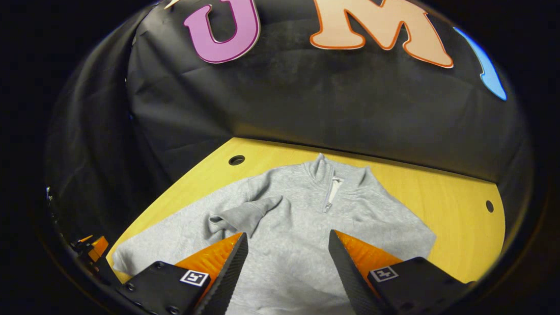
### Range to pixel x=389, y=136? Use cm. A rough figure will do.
~37 cm.

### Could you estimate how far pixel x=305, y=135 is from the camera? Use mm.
~502 mm.

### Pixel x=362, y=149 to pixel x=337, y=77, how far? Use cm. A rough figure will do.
~24 cm.

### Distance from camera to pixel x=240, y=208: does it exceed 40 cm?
No.

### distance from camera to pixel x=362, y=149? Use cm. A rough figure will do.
~44 cm.

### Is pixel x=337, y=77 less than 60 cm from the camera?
Yes.

